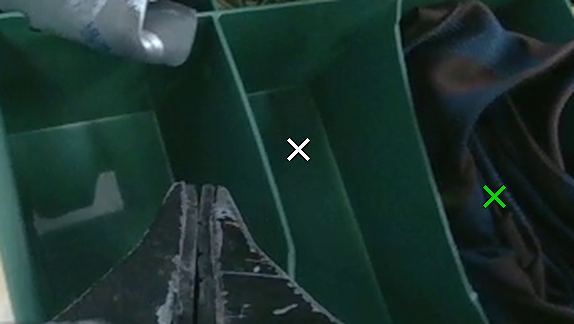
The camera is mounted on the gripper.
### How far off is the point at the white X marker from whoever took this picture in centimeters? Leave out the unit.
23.6

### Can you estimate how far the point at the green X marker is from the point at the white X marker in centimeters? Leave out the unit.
6.1

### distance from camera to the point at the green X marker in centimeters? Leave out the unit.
21.2

